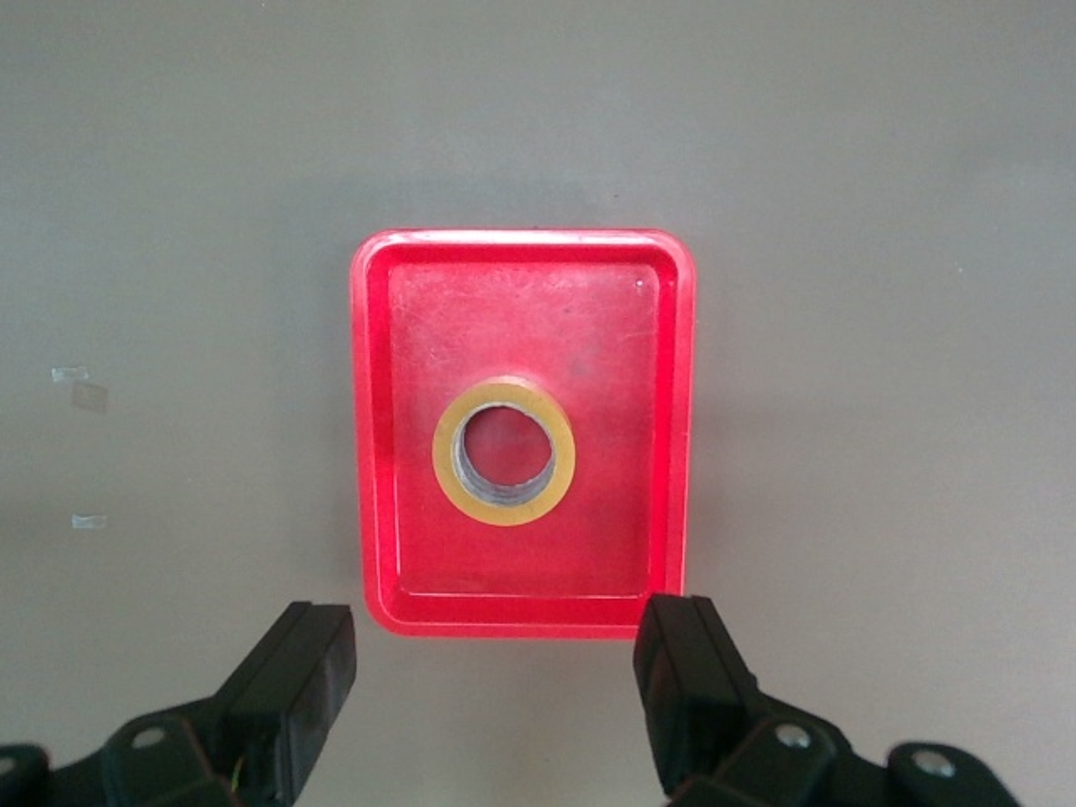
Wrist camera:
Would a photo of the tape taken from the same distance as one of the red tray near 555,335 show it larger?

No

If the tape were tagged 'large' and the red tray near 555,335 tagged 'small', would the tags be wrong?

Yes

